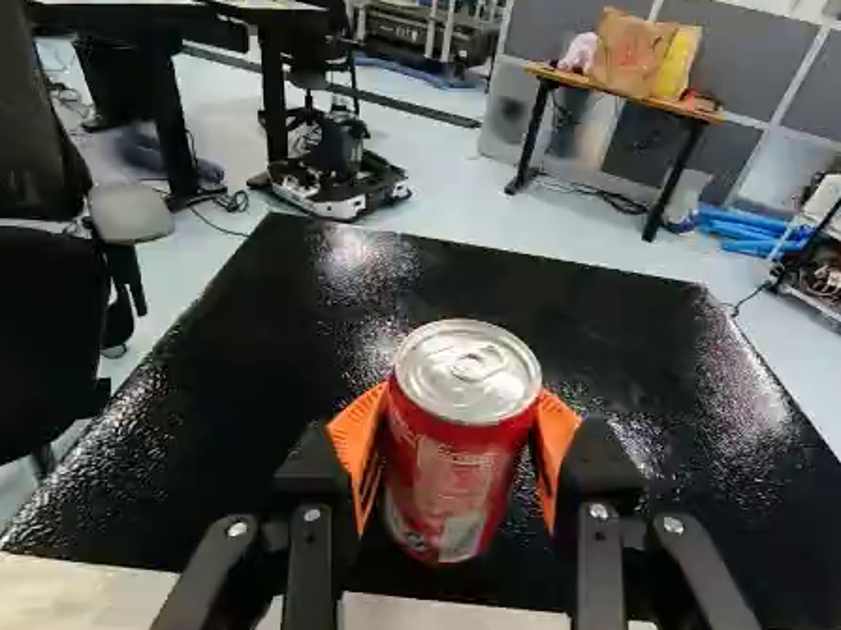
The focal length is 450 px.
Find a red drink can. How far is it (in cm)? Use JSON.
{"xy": [465, 380], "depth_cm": 16.7}
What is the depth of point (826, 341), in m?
2.139
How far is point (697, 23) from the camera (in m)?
2.394
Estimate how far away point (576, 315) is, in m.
0.397
